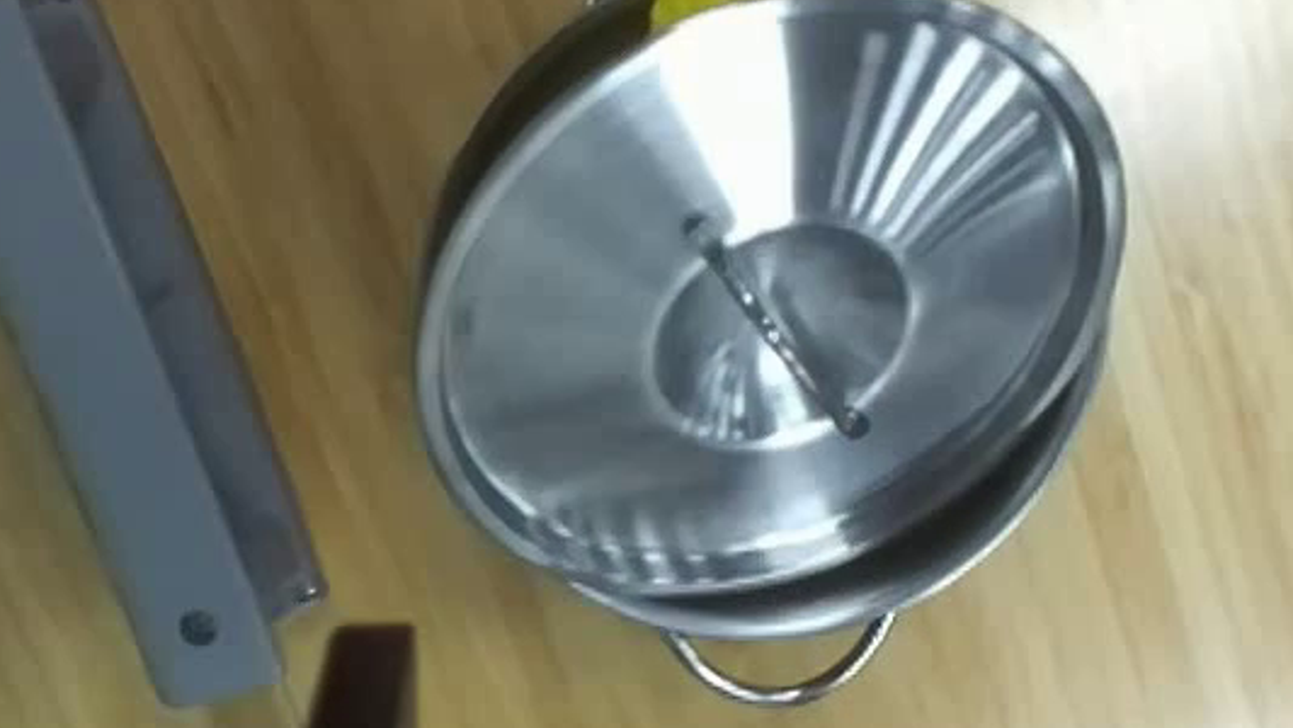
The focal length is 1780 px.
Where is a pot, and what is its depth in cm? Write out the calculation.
Position in the image: (792, 617)
Edges: (569, 584), (970, 0)
Size in pixels = sqrt((970 - 569)^2 + (584 - 0)^2) = 708 px
True size ≈ 11.8 cm
Distance from the camera = focal length * true size / size in pixels = 1780 * 11.8 / 708 = 29.7 cm
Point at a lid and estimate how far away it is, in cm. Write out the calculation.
Position in the image: (583, 423)
Edges: (441, 471), (1097, 107)
Size in pixels = sqrt((1097 - 441)^2 + (471 - 107)^2) = 750 px
True size ≈ 12.1 cm
Distance from the camera = focal length * true size / size in pixels = 1780 * 12.1 / 750 = 28.7 cm
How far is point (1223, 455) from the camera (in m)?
0.38
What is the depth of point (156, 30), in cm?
35.5
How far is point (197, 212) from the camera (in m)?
0.36
